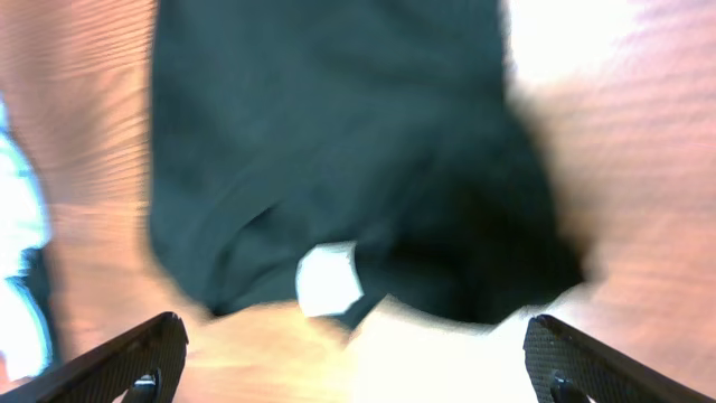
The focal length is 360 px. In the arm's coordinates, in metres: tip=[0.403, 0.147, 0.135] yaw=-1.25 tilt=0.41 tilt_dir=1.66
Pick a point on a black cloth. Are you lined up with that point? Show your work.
Black cloth: pixel (339, 136)
Spot straight below the gripper: (447, 190)
Offset right in the picture ≈ -0.070 m
Offset up in the picture ≈ 0.026 m
Picture right, in the arm's axes = (cos(yaw), sin(yaw)) = (cos(-1.25), sin(-1.25)) = (0.315, -0.949)
Picture up, in the arm's axes = (-sin(yaw), cos(yaw)) = (0.949, 0.315)
Move = offset right × picture right + offset up × picture up = -0.070 × (0.315, -0.949) + 0.026 × (0.949, 0.315) = (0.003, 0.075) m
Target = tip + move = (0.403, 0.147) + (0.003, 0.075) = (0.406, 0.222) m
Length of the move = √(0.003² + 0.075²) = 0.075 m
Lined up (within 0.02 m)? 0.075 ≥ 0.02, so no
